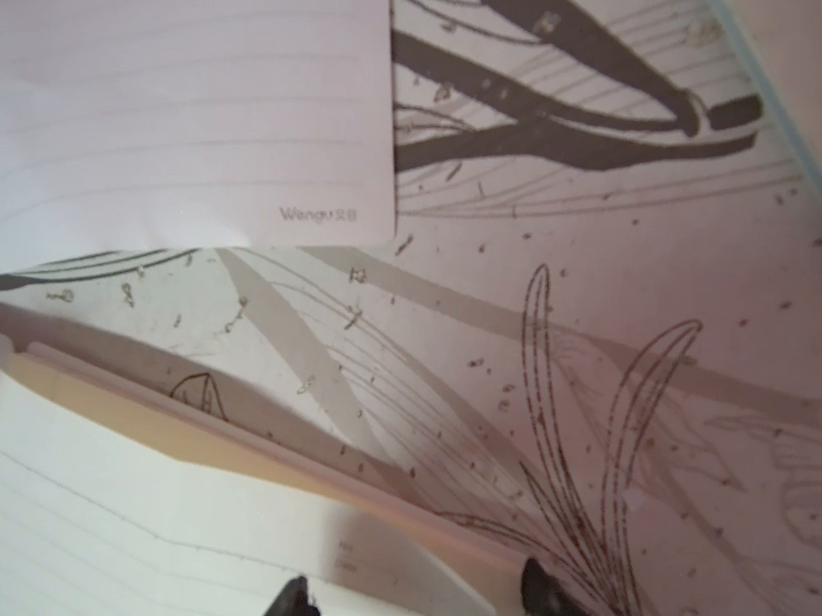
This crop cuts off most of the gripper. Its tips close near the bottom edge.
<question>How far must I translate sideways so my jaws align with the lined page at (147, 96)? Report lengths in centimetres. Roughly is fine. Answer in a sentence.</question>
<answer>I need to move sideways to line up with the lined page at (147, 96), and the move is 7 centimetres left.</answer>
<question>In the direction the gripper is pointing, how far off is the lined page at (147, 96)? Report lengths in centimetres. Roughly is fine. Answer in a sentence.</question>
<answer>In the gripper's forward direction, the gap from the tips to the lined page at (147, 96) measures 6 centimetres.</answer>
